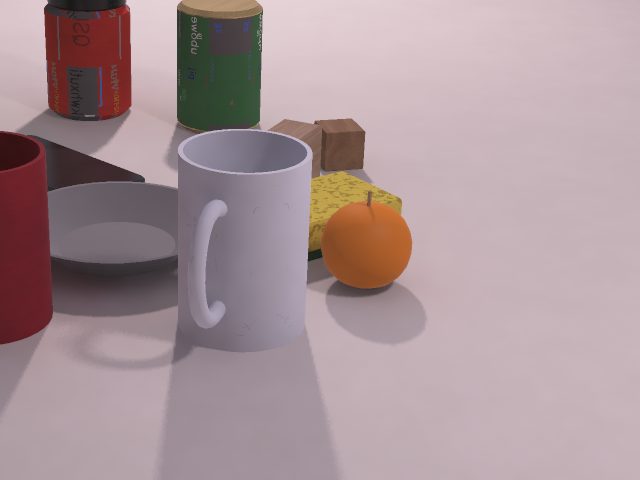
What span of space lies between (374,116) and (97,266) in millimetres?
430

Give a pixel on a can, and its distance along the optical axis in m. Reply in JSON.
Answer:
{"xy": [219, 64], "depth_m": 1.069}

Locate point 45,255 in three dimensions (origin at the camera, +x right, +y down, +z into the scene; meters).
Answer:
(-0.164, 0.009, 0.749)

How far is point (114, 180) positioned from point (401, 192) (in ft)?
0.74

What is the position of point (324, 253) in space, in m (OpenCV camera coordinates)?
(0.003, 0.009, 0.820)

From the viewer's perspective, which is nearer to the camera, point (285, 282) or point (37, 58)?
point (285, 282)

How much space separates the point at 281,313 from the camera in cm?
74.5

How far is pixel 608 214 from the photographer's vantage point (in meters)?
0.97

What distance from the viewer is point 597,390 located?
0.72 metres

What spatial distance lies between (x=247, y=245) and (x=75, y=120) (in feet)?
1.48

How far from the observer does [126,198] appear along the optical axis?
918 mm

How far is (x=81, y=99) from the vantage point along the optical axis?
110.5 cm

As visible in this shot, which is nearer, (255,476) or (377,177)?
(255,476)

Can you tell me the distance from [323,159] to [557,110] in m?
0.30

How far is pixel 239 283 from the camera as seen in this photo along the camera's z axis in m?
0.73

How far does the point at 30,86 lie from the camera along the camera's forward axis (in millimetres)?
1206

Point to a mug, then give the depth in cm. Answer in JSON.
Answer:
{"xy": [243, 238], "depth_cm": 71.6}

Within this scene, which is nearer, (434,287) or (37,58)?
(434,287)

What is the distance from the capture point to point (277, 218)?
2.353 ft
